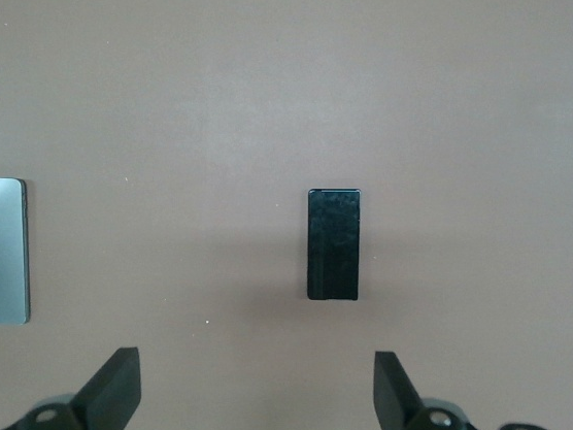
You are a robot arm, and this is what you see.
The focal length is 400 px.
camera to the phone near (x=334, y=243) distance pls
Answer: The phone near (x=334, y=243) sits about 549mm away.
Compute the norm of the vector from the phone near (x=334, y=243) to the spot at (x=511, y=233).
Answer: Around 251mm, point to point.
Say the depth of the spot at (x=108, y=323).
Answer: It's 581mm away.
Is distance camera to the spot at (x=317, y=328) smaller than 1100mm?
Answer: yep
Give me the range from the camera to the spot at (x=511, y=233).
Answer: Roughly 556mm from the viewpoint.
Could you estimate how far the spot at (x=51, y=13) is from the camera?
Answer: The depth is 535mm.
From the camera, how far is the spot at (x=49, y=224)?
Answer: Roughly 566mm.
